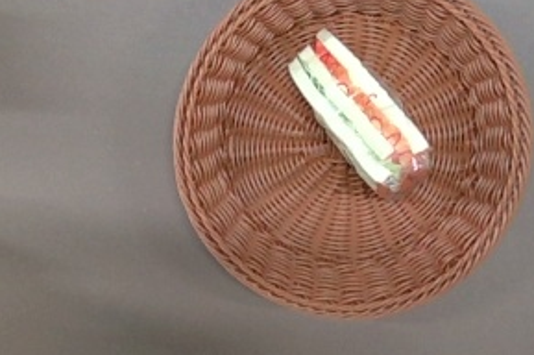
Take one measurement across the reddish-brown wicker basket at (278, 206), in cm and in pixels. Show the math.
True size ≈ 28.8 cm
Opposite edges: (181, 95), (523, 181)
Apparent size = sqrt((523 - 181)^2 + (181 - 95)^2) = 353 px
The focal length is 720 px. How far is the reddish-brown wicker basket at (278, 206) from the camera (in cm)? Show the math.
Depth = focal length * true size / apparent size = 720 * 28.8 / 353 = 58.7 cm
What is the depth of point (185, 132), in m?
0.60
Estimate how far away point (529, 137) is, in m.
0.57
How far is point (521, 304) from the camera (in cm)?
66.2
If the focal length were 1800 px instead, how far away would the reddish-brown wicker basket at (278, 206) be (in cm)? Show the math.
Depth = focal length * true size / apparent size = 1800 * 28.8 / 353 = 146.9 cm
